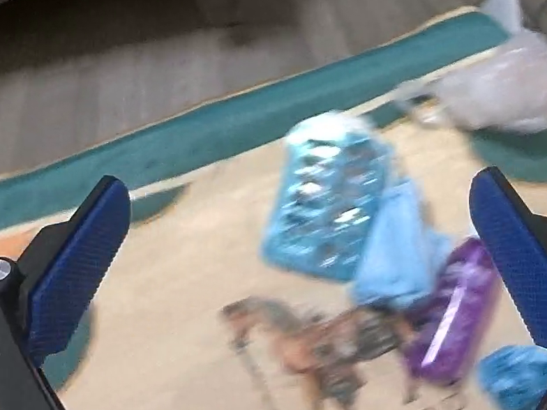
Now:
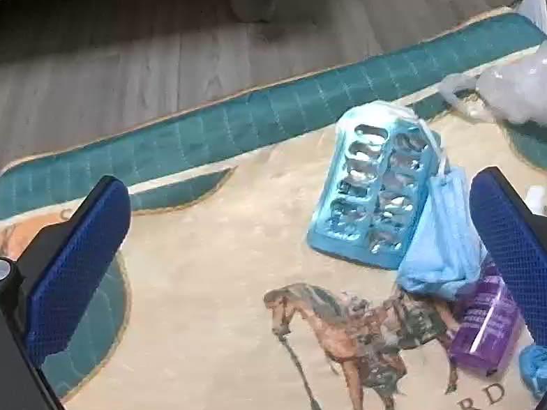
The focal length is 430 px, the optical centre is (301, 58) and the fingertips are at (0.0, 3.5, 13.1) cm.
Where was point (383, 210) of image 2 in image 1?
[335, 223]
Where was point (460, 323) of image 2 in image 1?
[416, 335]
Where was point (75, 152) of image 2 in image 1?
[41, 170]
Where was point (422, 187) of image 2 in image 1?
[375, 199]
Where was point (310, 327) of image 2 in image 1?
[268, 339]
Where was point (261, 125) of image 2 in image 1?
[218, 138]
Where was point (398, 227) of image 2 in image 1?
[351, 240]
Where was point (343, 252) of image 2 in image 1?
[297, 265]
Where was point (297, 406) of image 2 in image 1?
out of view
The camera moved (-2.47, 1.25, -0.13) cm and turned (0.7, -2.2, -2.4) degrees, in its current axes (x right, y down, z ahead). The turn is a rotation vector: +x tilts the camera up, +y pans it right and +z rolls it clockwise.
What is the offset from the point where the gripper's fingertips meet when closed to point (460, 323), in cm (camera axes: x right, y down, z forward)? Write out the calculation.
In image 1: (416, 335)
Lens distortion: too large to triangulate
Depth ≈ 21.2 cm
Right of the camera ≈ 9.7 cm
Down from the camera ≈ 16.2 cm
From the fingertips = (right, down, depth) - fingertips = (9.7, 16.2, 21.2) - (0.0, 3.5, 13.1) = (9.7, 12.7, 8.1) cm
Between the fingers? no
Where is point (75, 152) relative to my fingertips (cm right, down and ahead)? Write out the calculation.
In image 1: (41, 170)
Lens distortion: too large to triangulate
Depth ≈ 30.5 cm
Right of the camera ≈ -18.2 cm
Down from the camera ≈ 7.6 cm
From the fingertips = (right, down, depth) - fingertips = (-18.2, 7.6, 30.5) - (0.0, 3.5, 13.1) = (-18.2, 4.1, 17.4) cm
Between the fingers? no
